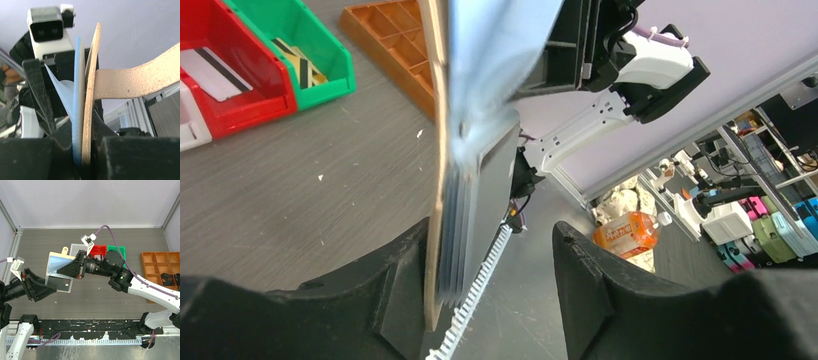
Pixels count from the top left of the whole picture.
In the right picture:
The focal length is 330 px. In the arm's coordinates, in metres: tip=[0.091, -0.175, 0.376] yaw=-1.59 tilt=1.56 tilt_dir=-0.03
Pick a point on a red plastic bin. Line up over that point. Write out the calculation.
Red plastic bin: at (232, 112)
Spot straight below the gripper: (301, 355)
Error right in the image: about -0.183 m
Error up in the image: about 0.250 m
Image right, in the arm's axes = (cos(yaw), sin(yaw)) = (cos(-1.59), sin(-1.59)) = (-0.019, -1.000)
Image up, in the arm's axes = (-sin(yaw), cos(yaw)) = (1.000, -0.019)
Move = error right * image right + error up * image up = -0.183 * (-0.019, -1.000) + 0.250 * (1.000, -0.019) = (0.253, 0.178) m
Target = tip + move = (0.091, -0.175) + (0.253, 0.178) = (0.344, 0.003) m
Length of the move = sqrt(0.253^2 + 0.178^2) = 0.309 m
Lined up already (within 0.02 m)? 0.309 >= 0.02, so no
